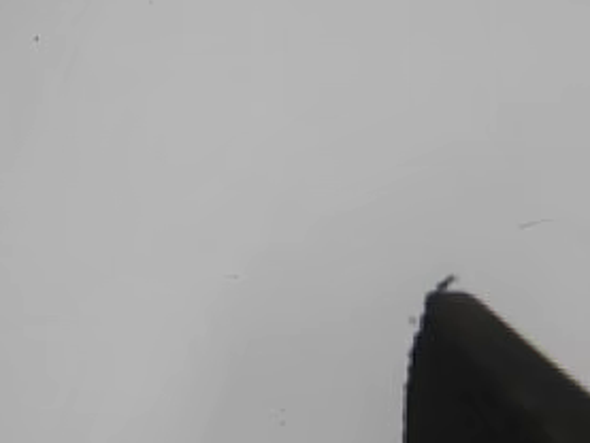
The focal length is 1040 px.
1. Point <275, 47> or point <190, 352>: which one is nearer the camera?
Checking point <275, 47> against point <190, 352>, the one with less depth is point <190, 352>.
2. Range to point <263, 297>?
In this image, the depth of point <263, 297> is roughly 37 cm.
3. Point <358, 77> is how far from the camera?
The depth of point <358, 77> is 43 cm.
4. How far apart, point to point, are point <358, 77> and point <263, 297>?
The 3D distance between point <358, 77> and point <263, 297> comes to 11 cm.
